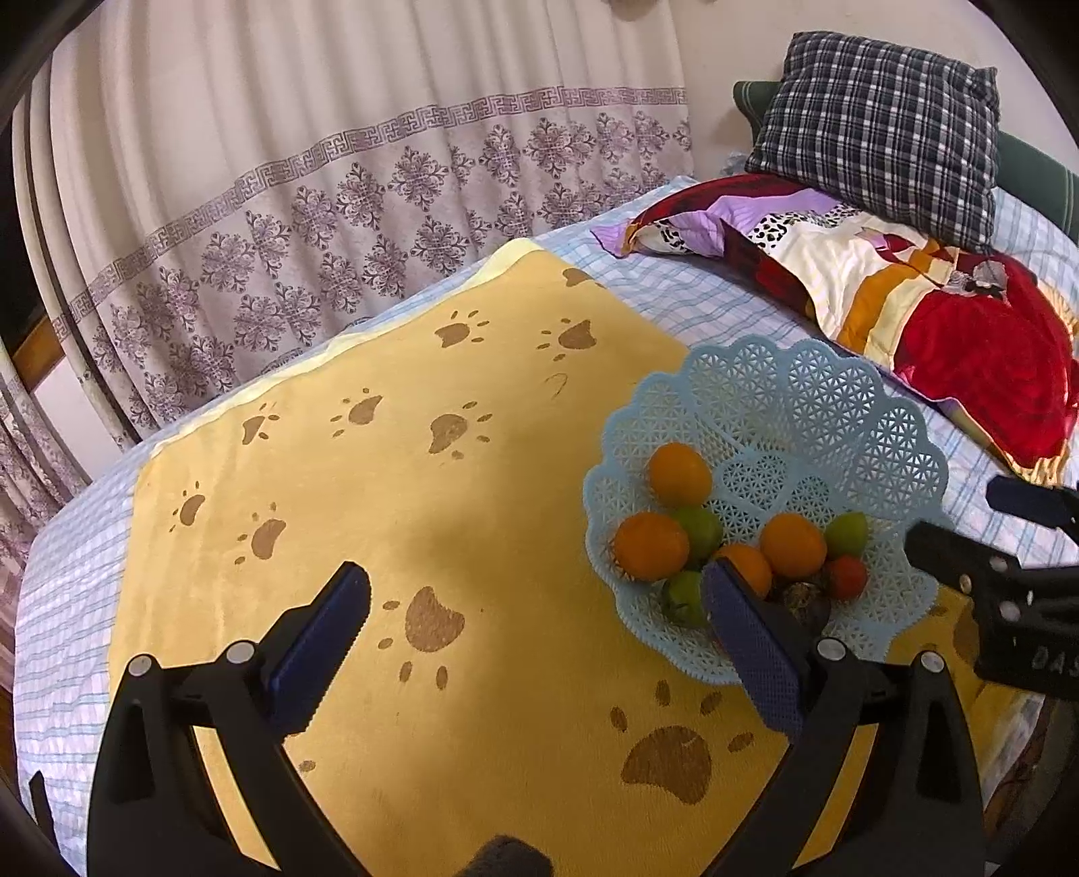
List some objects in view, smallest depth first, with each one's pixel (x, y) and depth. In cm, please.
dark purple fruit: [808, 603]; 16.1 cm
red fruit: [846, 576]; 16.2 cm
green fruit: [847, 534]; 17.7 cm
green fruit: [680, 596]; 18.0 cm
orange fruit: [792, 546]; 18.3 cm
orange fruit: [751, 564]; 18.3 cm
orange fruit: [648, 546]; 19.3 cm
yellow paw print blanket: [493, 684]; 19.8 cm
green fruit: [704, 530]; 20.9 cm
orange fruit: [679, 477]; 22.8 cm
blue plastic fruit basket: [807, 428]; 23.5 cm

